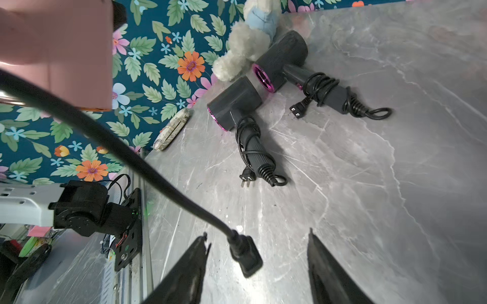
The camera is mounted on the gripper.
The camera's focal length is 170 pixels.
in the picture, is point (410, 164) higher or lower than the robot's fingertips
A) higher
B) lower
A

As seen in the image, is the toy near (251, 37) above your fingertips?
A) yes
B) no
A

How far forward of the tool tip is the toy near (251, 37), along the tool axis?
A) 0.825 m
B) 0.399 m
B

